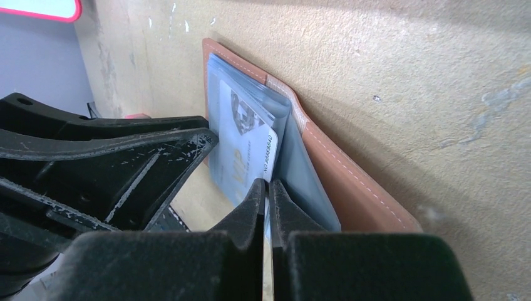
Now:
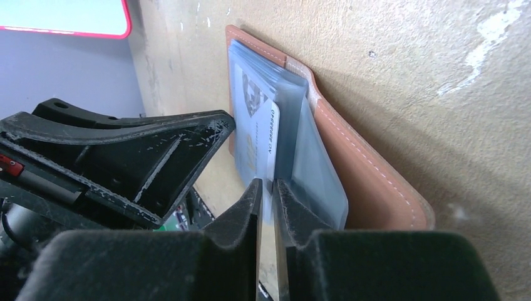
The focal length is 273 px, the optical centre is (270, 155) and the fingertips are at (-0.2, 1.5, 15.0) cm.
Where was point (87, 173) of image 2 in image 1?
[50, 192]
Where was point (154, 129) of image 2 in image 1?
[132, 143]
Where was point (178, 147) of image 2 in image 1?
[157, 161]
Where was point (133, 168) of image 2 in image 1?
[104, 183]
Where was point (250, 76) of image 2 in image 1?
[242, 97]
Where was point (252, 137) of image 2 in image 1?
[242, 153]
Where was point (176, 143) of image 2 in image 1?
[155, 158]
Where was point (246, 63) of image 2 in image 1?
[236, 83]
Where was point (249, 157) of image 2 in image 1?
[236, 170]
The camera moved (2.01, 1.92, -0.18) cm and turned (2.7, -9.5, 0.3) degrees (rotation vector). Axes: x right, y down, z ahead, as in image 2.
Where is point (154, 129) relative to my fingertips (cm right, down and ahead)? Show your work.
Same point in image 1: (132, 143)
Lens distortion: small
Without the rotation = (132, 143) rotated by (-2.7, 9.5, -0.3) degrees = (185, 157)
Shift in x = 185 - 154 = 31 px
Pixels from centre = 185 - 270 = -85 px
Depth = (focal length * move right - pixels from centre * move ahead) / shift = (273 * 2.01 - (-85) * (-0.18)) / 31 = (548.73 - 15.3) / 31 = 533.43 / 31 = 17.2 cm
Right of the camera = (x - centre x) * depth / focal length = (154 - 270) * 17.2 / 273 = -7.3 cm
Down from the camera = (y - centre y) * depth / focal length = (129 - 155) * 17.2 / 273 = -1.6 cm
From the fingertips = (right, down, depth) - fingertips = (-7.3, -1.6, 17.2) - (-0.2, 1.5, 15.0) = (-7.1, -3.1, 2.2) cm
If I closed now, would that point be between the fingertips? no
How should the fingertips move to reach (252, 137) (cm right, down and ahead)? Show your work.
Same point in image 1: (242, 153)
Lens distortion: small
Without the rotation = (242, 153) rotated by (-2.7, 9.5, -0.3) degrees = (287, 166)
Shift in x = 287 - 252 = 35 px
Pixels from centre = 287 - 270 = 17 px
Depth = (focal length * move right - pixels from centre * move ahead) / shift = (273 * 2.01 - 17 * (-0.18)) / 35 = (548.73 - (-3.06)) / 35 = 551.79 / 35 = 15.8 cm
Right of the camera = (x - centre x) * depth / focal length = (252 - 270) * 15.8 / 273 = -1.0 cm
Down from the camera = (y - centre y) * depth / focal length = (137 - 155) * 15.8 / 273 = -1.0 cm
From the fingertips = (right, down, depth) - fingertips = (-1.0, -1.0, 15.8) - (-0.2, 1.5, 15.0) = (-0.8, -2.5, 0.8) cm
If I closed now, would that point be between the fingertips? no
